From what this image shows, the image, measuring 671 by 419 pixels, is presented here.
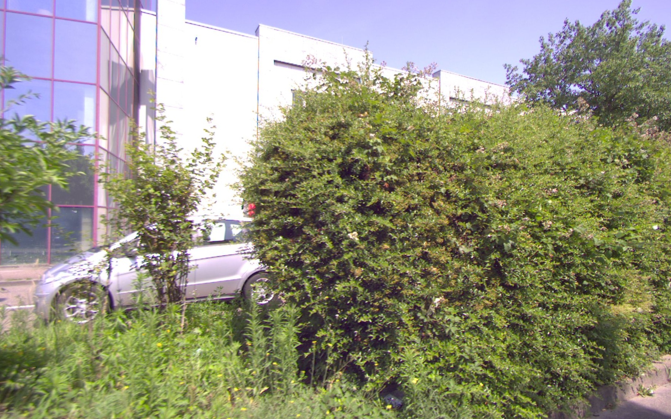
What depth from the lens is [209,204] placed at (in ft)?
11.9

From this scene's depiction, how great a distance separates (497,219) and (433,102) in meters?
1.10

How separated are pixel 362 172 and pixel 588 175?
7.88 feet

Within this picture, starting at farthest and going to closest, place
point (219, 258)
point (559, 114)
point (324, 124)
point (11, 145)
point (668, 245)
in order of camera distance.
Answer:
point (219, 258) > point (559, 114) > point (668, 245) > point (324, 124) > point (11, 145)

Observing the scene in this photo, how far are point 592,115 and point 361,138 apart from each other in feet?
11.5

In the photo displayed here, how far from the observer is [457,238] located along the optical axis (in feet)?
9.57

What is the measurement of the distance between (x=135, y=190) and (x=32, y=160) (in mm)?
1003

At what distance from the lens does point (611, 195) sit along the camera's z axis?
3.73m

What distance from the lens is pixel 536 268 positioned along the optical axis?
2.79 metres

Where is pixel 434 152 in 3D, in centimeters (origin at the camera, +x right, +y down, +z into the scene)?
(82, -45, 316)

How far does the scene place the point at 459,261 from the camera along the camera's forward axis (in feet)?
9.28

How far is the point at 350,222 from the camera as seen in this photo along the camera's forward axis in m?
2.74

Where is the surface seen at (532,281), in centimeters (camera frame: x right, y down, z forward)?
(146, 52, 278)

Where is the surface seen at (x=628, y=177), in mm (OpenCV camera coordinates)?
(3174, -332, 4052)

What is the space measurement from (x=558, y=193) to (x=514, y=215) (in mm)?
693

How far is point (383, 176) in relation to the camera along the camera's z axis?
2937 mm

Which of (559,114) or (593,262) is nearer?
(593,262)

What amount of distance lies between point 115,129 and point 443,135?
18.4 meters

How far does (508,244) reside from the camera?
8.98 ft

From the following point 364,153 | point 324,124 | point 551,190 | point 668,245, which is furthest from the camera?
point 668,245

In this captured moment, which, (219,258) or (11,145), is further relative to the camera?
(219,258)

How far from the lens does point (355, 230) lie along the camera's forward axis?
2.74 metres
